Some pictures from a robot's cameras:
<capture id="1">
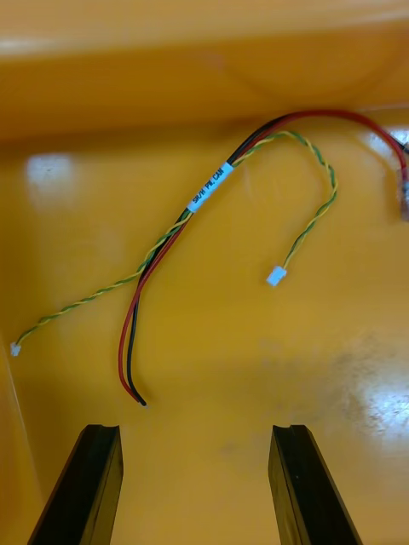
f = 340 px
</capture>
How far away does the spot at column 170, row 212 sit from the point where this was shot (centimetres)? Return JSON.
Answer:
{"estimate_cm": 14.4}
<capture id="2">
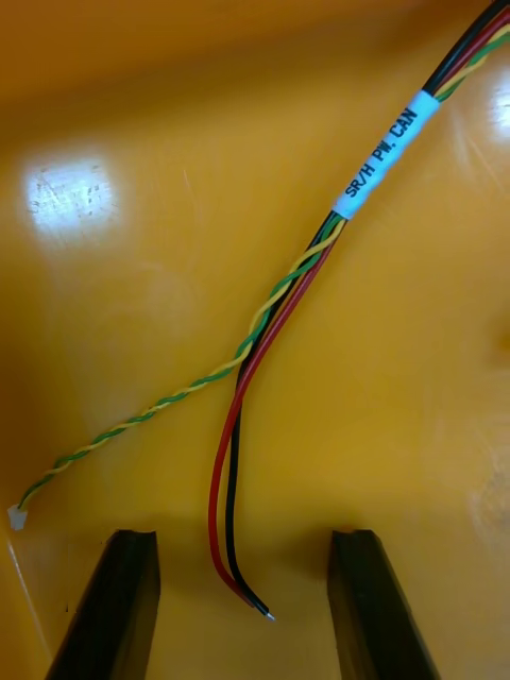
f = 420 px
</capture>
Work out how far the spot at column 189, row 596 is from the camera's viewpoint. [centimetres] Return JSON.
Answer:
{"estimate_cm": 10.9}
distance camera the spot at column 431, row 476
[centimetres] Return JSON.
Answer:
{"estimate_cm": 9.4}
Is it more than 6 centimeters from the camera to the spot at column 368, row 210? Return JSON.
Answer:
{"estimate": true}
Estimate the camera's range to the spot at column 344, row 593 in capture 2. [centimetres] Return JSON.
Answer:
{"estimate_cm": 8.4}
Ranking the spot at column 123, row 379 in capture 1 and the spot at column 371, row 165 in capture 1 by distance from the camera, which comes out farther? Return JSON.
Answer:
{"estimate": "spot at column 123, row 379 in capture 1"}
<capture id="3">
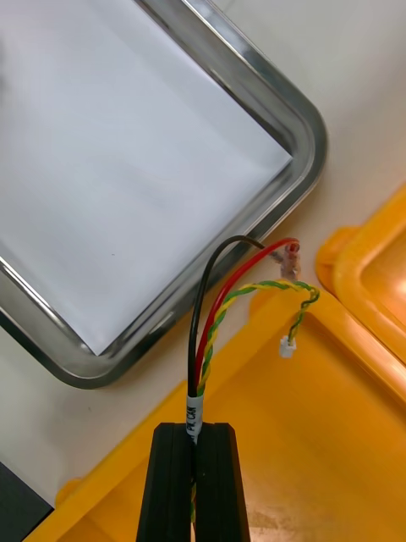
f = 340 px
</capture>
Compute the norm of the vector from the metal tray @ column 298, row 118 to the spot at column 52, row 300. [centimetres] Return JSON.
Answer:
{"estimate_cm": 22.4}
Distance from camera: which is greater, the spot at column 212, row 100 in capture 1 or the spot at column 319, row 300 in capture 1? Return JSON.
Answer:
{"estimate": "spot at column 319, row 300 in capture 1"}
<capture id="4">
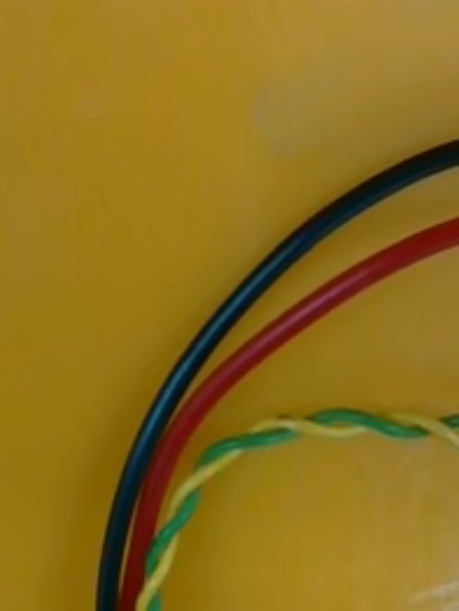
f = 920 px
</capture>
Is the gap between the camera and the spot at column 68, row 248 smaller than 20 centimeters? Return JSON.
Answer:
{"estimate": true}
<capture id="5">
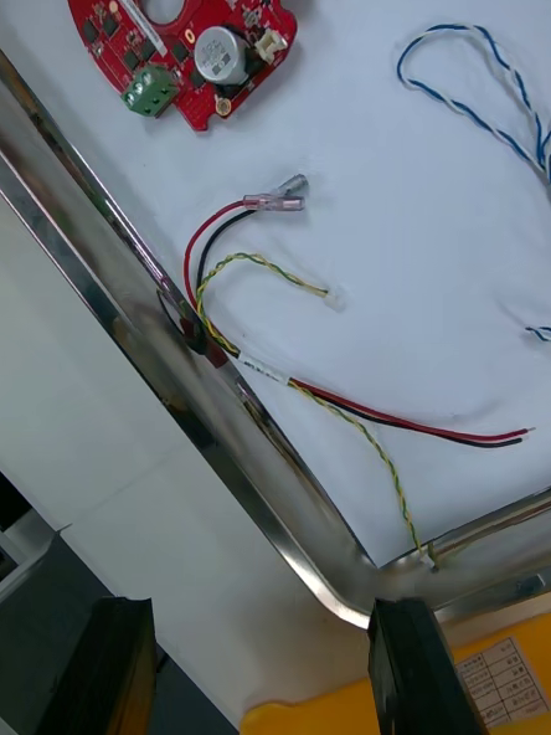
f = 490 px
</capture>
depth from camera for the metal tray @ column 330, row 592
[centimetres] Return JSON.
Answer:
{"estimate_cm": 21.1}
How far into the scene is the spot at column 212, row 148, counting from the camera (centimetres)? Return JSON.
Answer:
{"estimate_cm": 19.1}
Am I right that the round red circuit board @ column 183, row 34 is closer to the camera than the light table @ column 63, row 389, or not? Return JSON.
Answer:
{"estimate": true}
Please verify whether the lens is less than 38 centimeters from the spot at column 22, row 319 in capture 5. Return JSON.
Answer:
{"estimate": true}
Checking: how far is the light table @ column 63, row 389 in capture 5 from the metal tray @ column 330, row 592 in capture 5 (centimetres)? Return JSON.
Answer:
{"estimate_cm": 15.9}
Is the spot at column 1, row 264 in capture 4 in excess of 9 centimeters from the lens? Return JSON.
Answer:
{"estimate": false}
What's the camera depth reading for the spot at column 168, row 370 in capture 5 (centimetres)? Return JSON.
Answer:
{"estimate_cm": 19.5}
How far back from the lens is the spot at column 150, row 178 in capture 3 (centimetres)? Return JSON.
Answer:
{"estimate_cm": 24.7}
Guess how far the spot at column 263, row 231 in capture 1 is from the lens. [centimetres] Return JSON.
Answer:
{"estimate_cm": 14.4}
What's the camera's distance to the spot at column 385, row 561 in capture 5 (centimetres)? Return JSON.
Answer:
{"estimate_cm": 23.0}
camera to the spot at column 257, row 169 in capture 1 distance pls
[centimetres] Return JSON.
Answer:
{"estimate_cm": 13.9}
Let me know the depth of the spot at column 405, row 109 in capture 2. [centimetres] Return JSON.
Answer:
{"estimate_cm": 7.3}
